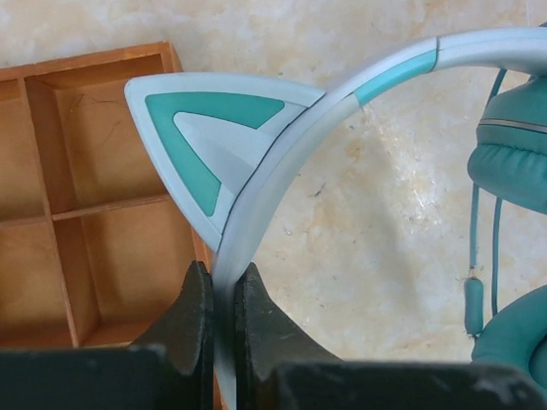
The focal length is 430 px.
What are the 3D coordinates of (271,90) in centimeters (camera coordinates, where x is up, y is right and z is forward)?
(3.0, -0.1, 11.3)

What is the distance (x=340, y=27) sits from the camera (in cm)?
29.4

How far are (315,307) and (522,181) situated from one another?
0.659ft

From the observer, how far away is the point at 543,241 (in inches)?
12.51

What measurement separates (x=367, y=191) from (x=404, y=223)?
0.035 m

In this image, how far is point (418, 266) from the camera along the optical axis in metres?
0.312

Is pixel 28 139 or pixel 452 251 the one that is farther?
pixel 452 251

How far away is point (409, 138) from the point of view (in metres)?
0.304

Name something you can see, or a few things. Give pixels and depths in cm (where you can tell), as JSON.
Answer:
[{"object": "wooden tray", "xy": [49, 218], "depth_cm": 23.9}, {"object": "headband", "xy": [267, 188], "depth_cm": 11.6}, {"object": "cable", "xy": [474, 301]}]

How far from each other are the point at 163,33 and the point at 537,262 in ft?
0.997

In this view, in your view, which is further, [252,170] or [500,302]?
[500,302]

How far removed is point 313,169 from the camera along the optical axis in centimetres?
30.0

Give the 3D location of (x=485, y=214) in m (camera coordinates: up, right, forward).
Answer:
(-0.007, 0.146, 0.313)

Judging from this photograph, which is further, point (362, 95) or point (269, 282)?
point (269, 282)

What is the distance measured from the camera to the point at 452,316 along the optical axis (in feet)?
1.040

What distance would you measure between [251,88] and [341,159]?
19.6 cm

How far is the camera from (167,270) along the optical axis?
11.54 inches

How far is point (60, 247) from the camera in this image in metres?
0.245
